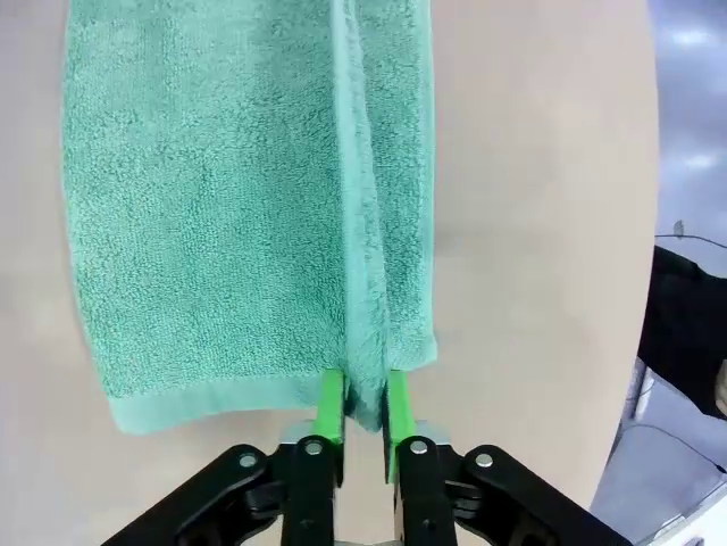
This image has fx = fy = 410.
> Farther one, the surface at (127, 55) or the surface at (717, 212)?
surface at (717, 212)
> Farther one, the surface at (359, 488) or the surface at (57, 221)?
surface at (359, 488)
> Farther one, the surface at (634, 476) or the surface at (139, 297)?
surface at (634, 476)
> How far is the surface at (359, 488) away from the surface at (634, 476) in m? Round it.
2.21
> What depth does the camera see the surface at (469, 332) at in m? Round it.
0.21
